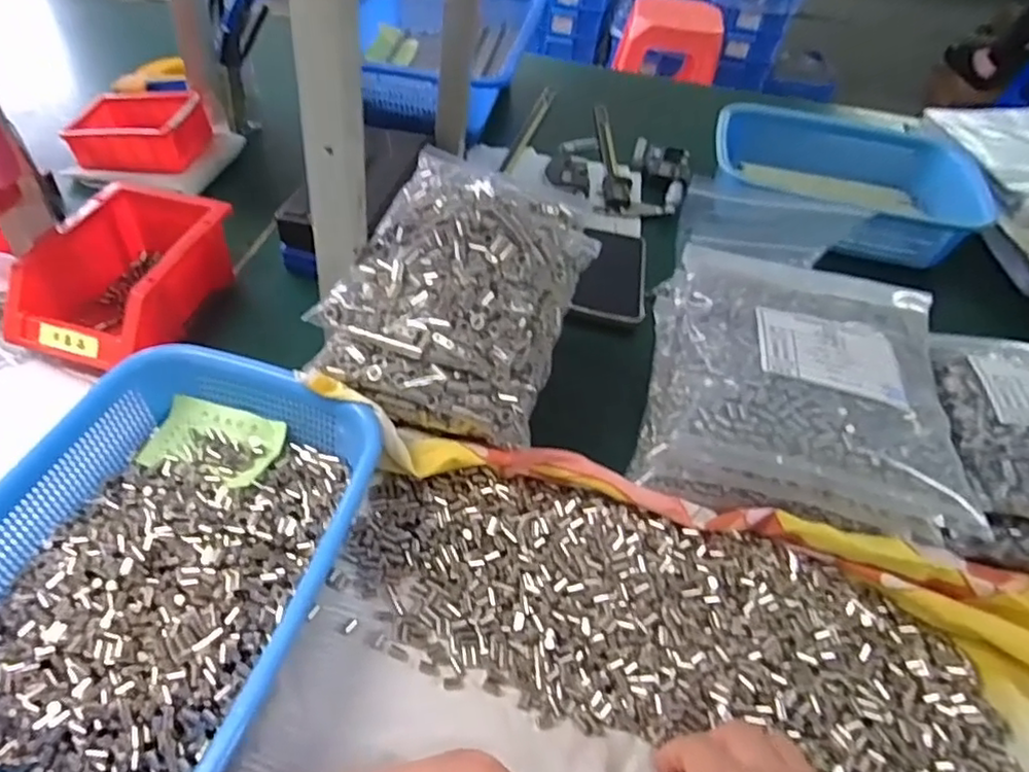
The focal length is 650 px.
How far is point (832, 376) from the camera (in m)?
0.456
